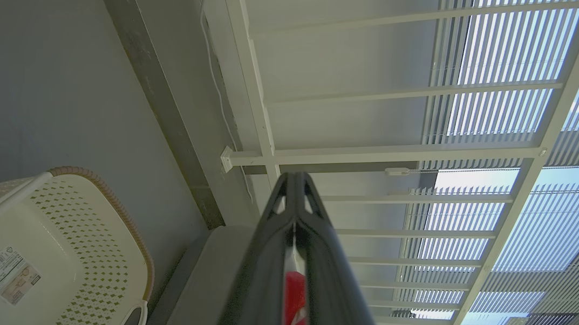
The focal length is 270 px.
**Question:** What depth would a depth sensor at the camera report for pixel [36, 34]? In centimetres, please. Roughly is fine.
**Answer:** That's 42 cm.

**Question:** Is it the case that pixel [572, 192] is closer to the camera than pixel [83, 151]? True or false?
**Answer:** False.

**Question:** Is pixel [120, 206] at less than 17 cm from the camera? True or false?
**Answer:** False.

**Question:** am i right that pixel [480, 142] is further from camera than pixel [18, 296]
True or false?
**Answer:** True.

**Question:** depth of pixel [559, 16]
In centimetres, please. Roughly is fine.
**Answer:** 66 cm from the camera.

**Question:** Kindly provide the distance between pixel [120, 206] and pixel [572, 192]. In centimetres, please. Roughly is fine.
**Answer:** Straight line: 146 cm.

